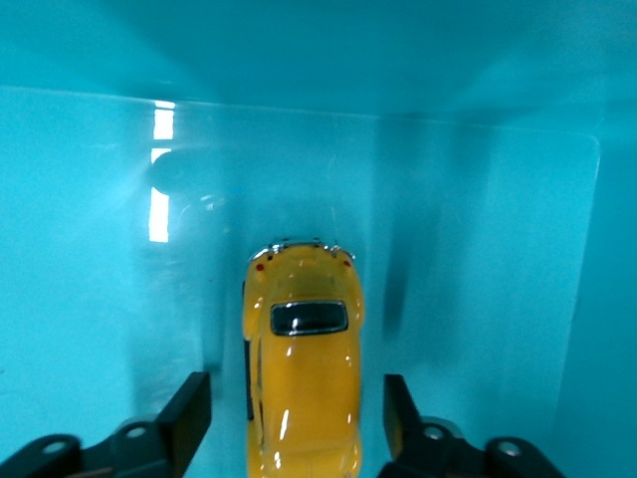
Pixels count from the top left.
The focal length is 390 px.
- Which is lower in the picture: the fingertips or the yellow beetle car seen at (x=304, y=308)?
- the fingertips
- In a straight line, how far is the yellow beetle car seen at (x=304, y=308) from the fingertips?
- approximately 5.6 centimeters
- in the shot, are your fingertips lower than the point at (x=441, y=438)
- no
